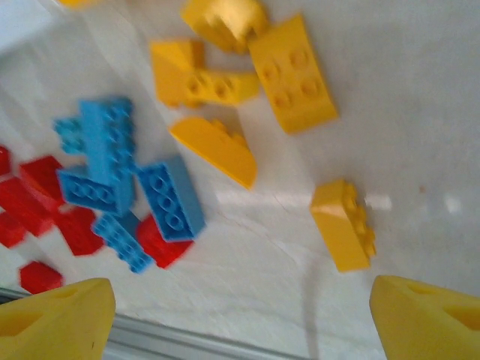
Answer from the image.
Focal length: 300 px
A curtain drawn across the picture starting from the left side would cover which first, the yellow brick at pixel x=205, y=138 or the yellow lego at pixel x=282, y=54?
the yellow brick
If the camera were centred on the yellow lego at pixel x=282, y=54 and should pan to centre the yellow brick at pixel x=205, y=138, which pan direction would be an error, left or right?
right
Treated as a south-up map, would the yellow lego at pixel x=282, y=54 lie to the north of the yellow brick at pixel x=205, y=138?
no
